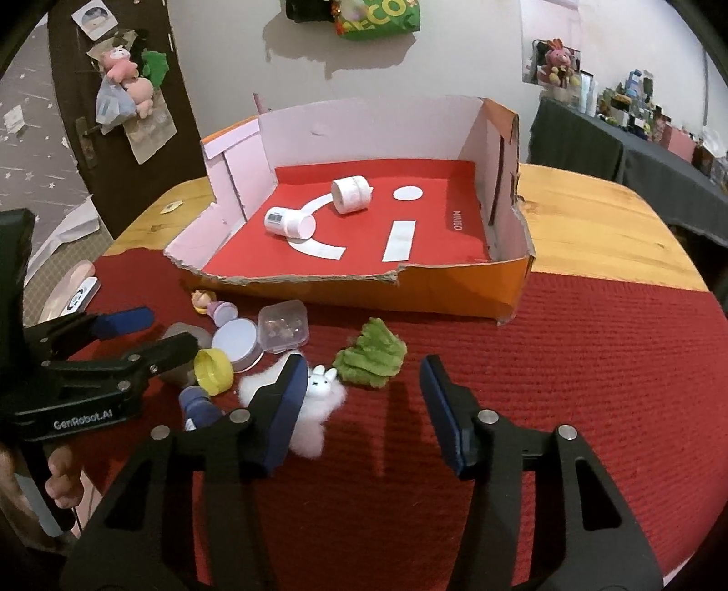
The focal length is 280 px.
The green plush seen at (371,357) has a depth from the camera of 6 inches.
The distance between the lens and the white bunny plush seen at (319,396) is 5 inches.
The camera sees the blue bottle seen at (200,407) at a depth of 5 inches.
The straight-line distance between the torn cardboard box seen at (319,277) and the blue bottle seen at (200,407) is 4 inches.
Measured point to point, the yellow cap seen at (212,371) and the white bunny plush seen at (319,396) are 3 inches apart.
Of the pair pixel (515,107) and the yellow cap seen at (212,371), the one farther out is pixel (515,107).
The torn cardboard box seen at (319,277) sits 6 inches from the camera.
